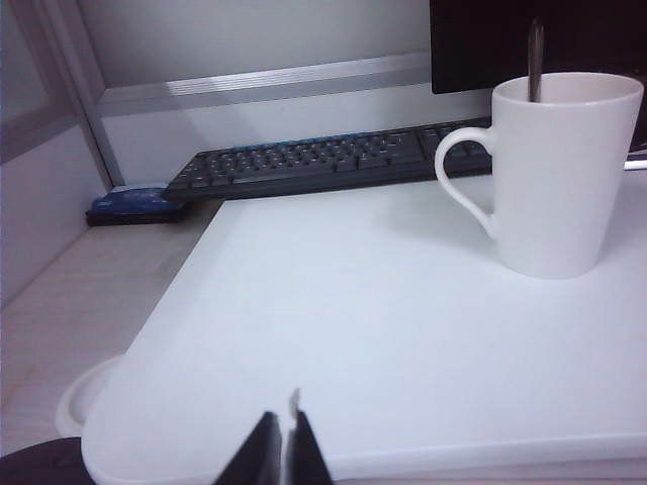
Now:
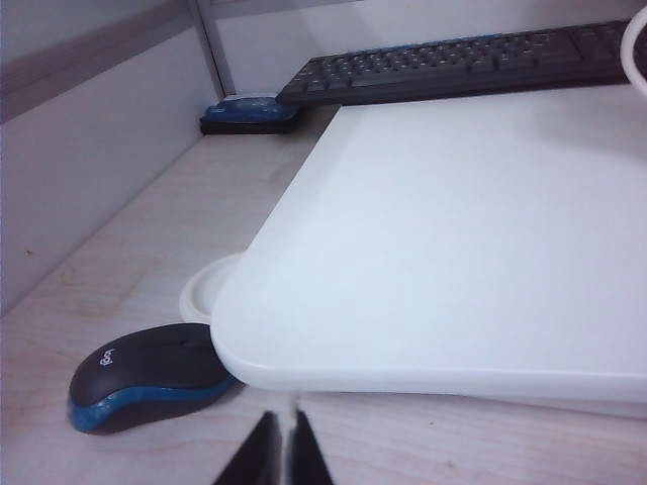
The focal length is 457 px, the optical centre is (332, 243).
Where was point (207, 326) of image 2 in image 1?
[81, 442]
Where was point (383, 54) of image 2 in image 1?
[263, 150]
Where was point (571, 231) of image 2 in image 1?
[409, 318]
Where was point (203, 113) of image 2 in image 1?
[89, 206]
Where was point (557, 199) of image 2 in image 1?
[400, 288]
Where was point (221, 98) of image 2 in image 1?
[109, 189]
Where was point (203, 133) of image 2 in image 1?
[89, 226]
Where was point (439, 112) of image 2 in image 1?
[311, 206]
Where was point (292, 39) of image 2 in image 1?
[179, 135]
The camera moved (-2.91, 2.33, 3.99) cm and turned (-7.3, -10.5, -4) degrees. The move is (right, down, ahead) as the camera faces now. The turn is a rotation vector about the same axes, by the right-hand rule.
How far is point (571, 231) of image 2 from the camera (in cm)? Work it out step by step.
In image 1: (409, 318)
Lens distortion: small
Without the rotation = (409, 318) rotated by (7.3, 10.5, 4) degrees = (494, 270)
Disparity in x = 494 − 571 = -77 px
Pixels from centre = 494 − 332 = 162 px
Depth = (focal length × move right − pixels from centre × move ahead) / disparity = (457 × (-2.91) − 162 × 3.99) / (-77) = (-1329.87 − 646.38) / (-77) = -1976.25 / (-77) = 25.7 cm
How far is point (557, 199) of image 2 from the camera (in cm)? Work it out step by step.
In image 1: (400, 288)
Lens distortion: small
Without the rotation = (400, 288) rotated by (7.3, 10.5, 4) degrees = (487, 238)
Disparity in x = 487 − 557 = -70 px
Pixels from centre = 487 − 332 = 155 px
Depth = (focal length × move right − pixels from centre × move ahead) / disparity = (457 × (-2.91) − 155 × 3.99) / (-70) = (-1329.87 − 618.45) / (-70) = -1948.32 / (-70) = 27.8 cm
